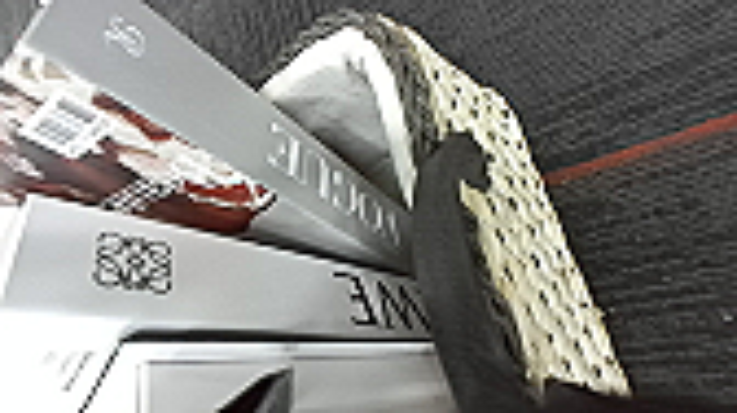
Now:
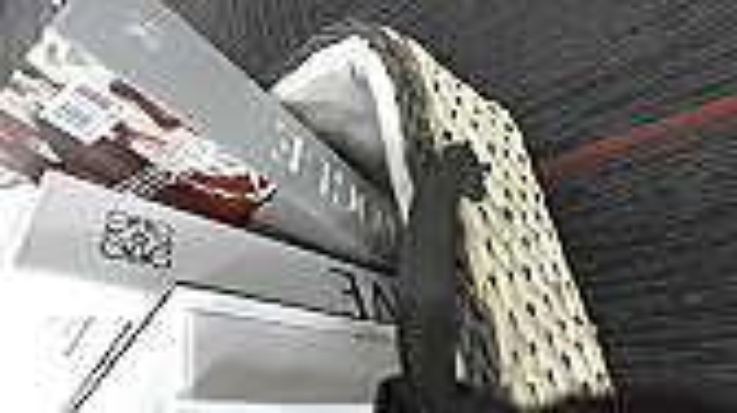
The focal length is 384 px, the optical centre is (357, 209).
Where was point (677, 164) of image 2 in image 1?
[707, 174]
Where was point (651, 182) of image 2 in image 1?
[678, 192]
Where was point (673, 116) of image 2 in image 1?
[699, 124]
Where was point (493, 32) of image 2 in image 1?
[506, 37]
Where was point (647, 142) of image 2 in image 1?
[673, 151]
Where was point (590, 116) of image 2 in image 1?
[611, 124]
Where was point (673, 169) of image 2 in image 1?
[702, 179]
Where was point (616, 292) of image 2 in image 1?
[641, 309]
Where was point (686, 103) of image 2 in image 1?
[713, 111]
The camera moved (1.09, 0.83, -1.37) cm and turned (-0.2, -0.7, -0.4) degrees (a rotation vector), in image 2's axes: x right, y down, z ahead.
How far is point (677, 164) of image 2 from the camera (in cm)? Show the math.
Match in image 1: (707, 174)
Lens distortion: small
With the camera's turn undone = (707, 174) rotated by (0.2, 0.7, 0.4) degrees = (716, 175)
Shift in x = 716 - 677 = 39 px
Pixels from centre = 716 - 357 = 359 px
Depth = (focal length × move right - pixels from centre × move ahead) / shift = (384 × 1.09 - 359 × (-1.37)) / 39 = (418.56 - (-491.83)) / 39 = 910.39 / 39 = 23.3 cm
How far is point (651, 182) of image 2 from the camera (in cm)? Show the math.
Match in image 1: (678, 192)
Lens distortion: small
With the camera's turn undone = (678, 192) rotated by (0.2, 0.7, 0.4) degrees = (686, 193)
Shift in x = 686 - 651 = 35 px
Pixels from centre = 686 - 357 = 329 px
Depth = (focal length × move right - pixels from centre × move ahead) / shift = (384 × 1.09 - 329 × (-1.37)) / 35 = (418.56 - (-450.73)) / 35 = 869.29 / 35 = 24.8 cm
